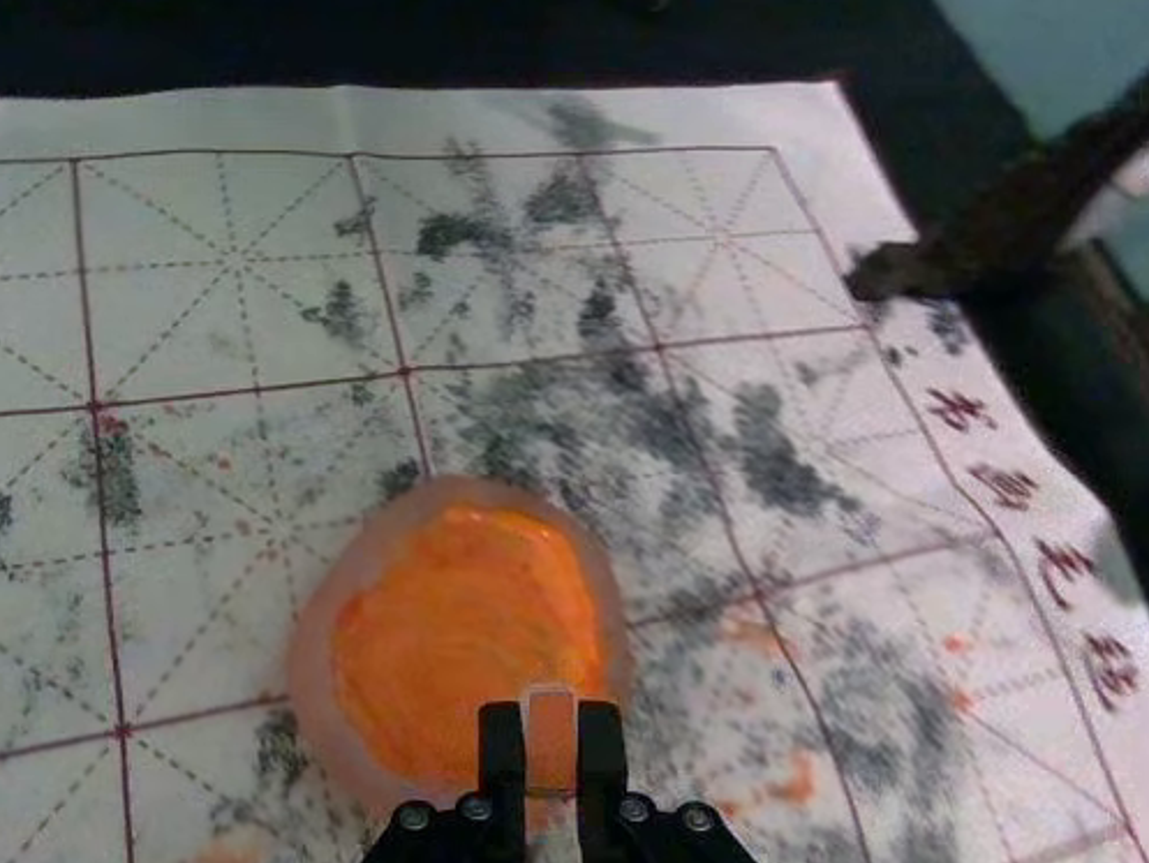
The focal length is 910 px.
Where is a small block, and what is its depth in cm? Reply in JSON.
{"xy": [551, 736], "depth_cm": 15.1}
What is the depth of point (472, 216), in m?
0.354
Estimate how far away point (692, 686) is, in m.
0.281
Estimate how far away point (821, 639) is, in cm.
29.4
